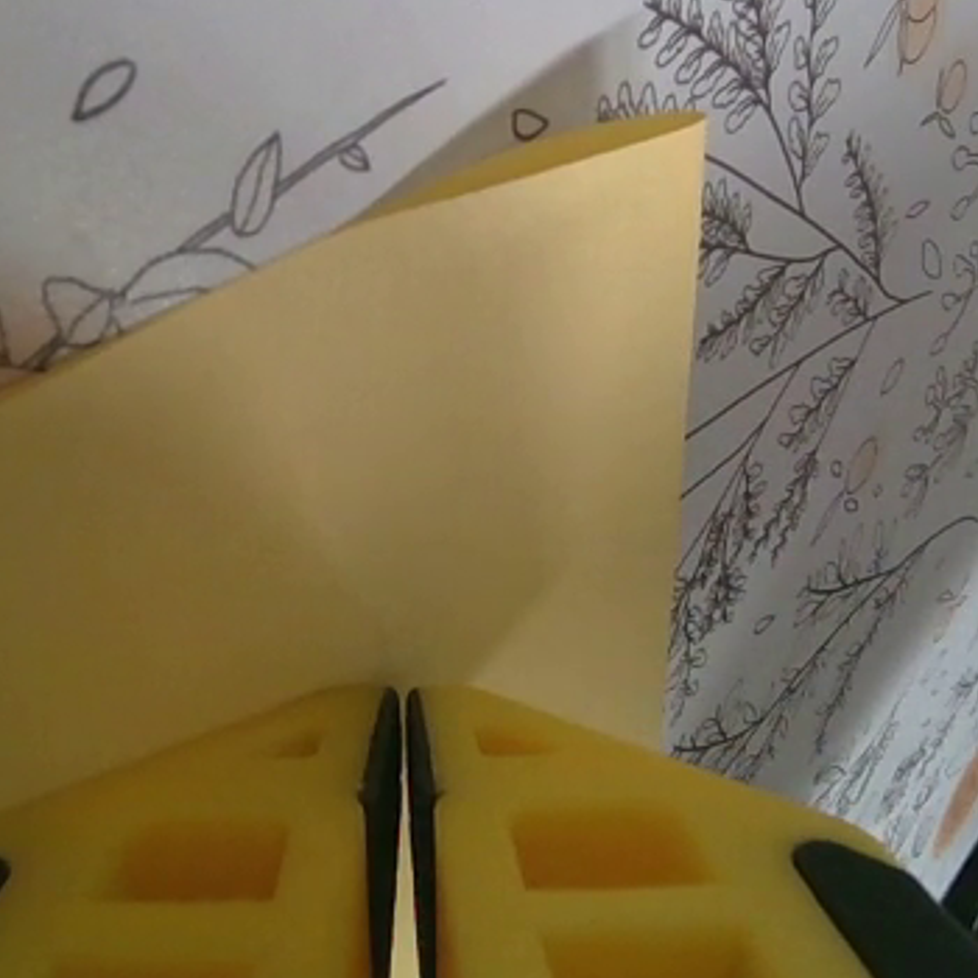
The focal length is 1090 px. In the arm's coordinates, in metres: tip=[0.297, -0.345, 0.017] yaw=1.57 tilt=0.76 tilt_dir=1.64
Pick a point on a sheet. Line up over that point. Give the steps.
Sheet: pixel (311, 414)
Where the gripper would land: (384, 721)
Error right in the picture ≈ -0.008 m
Error up in the picture ≈ 0.034 m
Picture right, in the arm's axes = (cos(yaw), sin(yaw)) = (cos(1.57), sin(1.57)) = (0.001, 1.000)
Picture up, in the arm's axes = (-sin(yaw), cos(yaw)) = (-1.000, 0.001)
Move = error right · picture right + error up · picture up = -0.008 · (0.001, 1.000) + 0.034 · (-1.000, 0.001) = (-0.034, -0.008) m
Goal = tip + move = (0.297, -0.345) + (-0.034, -0.008) = (0.263, -0.353) m
Length of the move = √((-0.034)² + (-0.008)²) = 0.035 m
Lined up before the move (within 0.02 m)? 0.035 ≥ 0.02, so no
